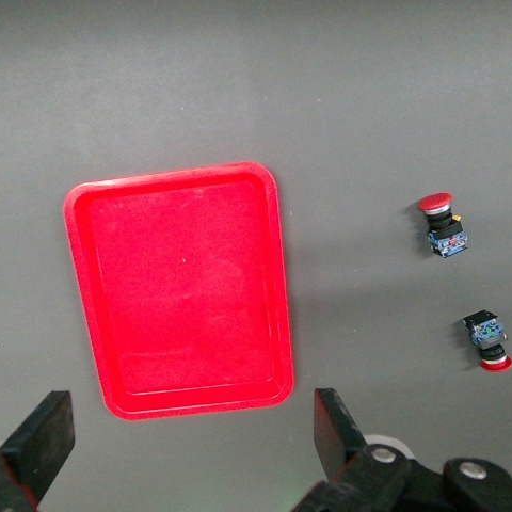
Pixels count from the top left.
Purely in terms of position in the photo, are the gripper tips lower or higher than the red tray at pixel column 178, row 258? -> The gripper tips are lower in the photo.
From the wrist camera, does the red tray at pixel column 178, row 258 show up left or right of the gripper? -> Looks like left.
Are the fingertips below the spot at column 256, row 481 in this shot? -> No.
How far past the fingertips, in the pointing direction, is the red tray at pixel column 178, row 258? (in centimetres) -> Close to 38.8 cm.
